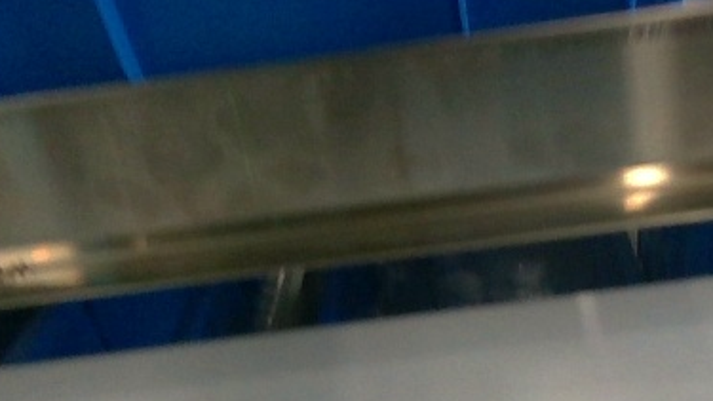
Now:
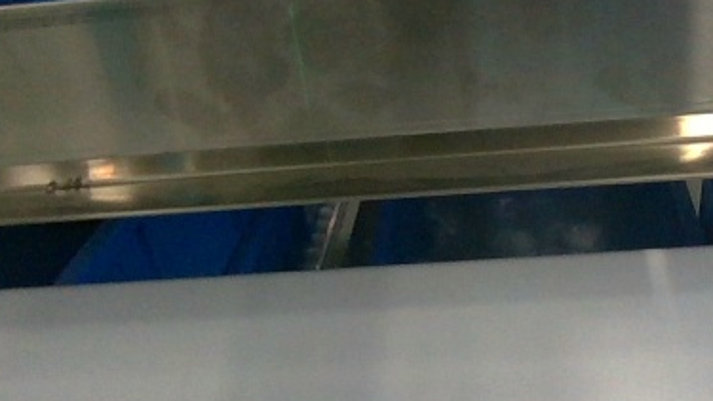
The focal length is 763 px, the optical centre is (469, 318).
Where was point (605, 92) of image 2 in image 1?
[523, 158]
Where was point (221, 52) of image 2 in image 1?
[158, 141]
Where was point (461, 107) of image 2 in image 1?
[390, 179]
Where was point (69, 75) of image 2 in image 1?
[10, 169]
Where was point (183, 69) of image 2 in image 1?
[122, 158]
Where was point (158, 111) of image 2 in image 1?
[100, 198]
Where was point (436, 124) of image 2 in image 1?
[368, 195]
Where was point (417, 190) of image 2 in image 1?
[354, 257]
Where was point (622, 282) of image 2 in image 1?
[556, 326]
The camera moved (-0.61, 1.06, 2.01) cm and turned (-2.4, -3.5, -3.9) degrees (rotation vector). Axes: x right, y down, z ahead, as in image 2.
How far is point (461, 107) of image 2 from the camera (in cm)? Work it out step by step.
Same point in image 1: (390, 179)
Lens distortion: small
Corrected for the turn = (390, 179) rotated by (2.4, 3.5, 3.9) degrees = (447, 143)
Disparity in y = 143 - 107 = 36 px
Pixels from centre = 143 - 318 = -175 px
Depth = (focal length × move down - pixels from centre × move ahead) / disparity = (763 × 1.06 - (-175) × 2.01) / 36 = (808.78 - (-351.75)) / 36 = 1160.53 / 36 = 32.2 cm
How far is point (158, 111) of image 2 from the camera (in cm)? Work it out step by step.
Same point in image 1: (100, 198)
Lens distortion: small
Corrected for the turn = (100, 198) rotated by (2.4, 3.5, 3.9) degrees = (163, 146)
Disparity in y = 146 - 111 = 35 px
Pixels from centre = 146 - 318 = -172 px
Depth = (focal length × move down - pixels from centre × move ahead) / disparity = (763 × 1.06 - (-172) × 2.01) / 35 = (808.78 - (-345.72)) / 35 = 1154.5 / 35 = 33.0 cm
